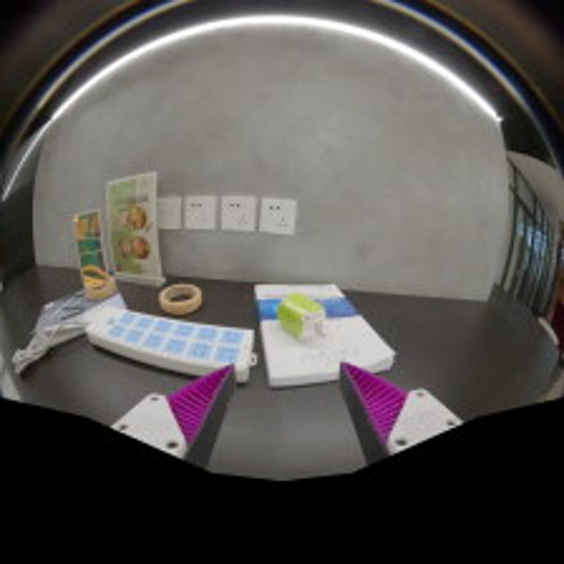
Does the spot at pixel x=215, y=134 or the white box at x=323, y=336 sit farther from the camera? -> the spot at pixel x=215, y=134
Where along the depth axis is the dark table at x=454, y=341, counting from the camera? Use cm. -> 40 centimeters
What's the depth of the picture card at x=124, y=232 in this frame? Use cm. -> 50 centimeters
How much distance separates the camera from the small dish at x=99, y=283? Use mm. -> 408 millimeters
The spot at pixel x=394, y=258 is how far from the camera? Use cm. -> 59 centimeters
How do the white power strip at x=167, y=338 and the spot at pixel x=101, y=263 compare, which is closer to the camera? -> the white power strip at x=167, y=338
